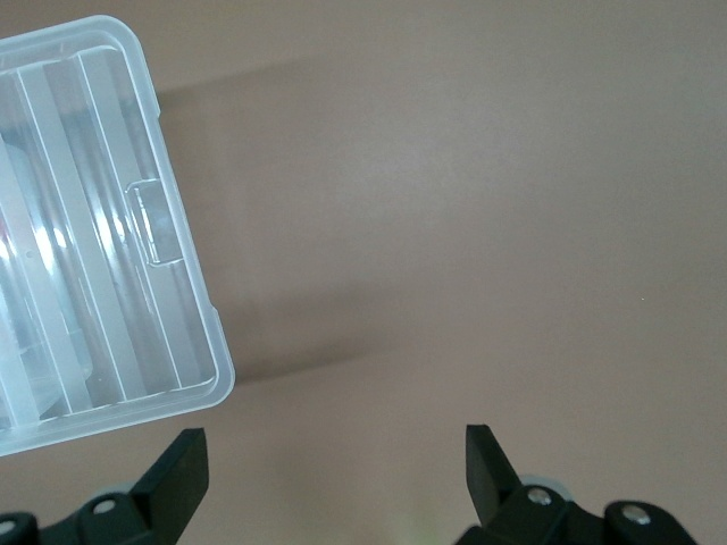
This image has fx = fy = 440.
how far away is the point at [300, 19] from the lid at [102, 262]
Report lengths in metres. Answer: 0.428 metres
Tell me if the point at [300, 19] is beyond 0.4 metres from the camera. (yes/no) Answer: yes
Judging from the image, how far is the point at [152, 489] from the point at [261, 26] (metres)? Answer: 0.612 metres
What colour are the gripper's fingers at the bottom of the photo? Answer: The gripper's fingers are black.
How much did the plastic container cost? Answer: The photo can't tell us what the container cost.
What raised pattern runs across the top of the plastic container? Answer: It has a pattern of straight, parallel ridges.
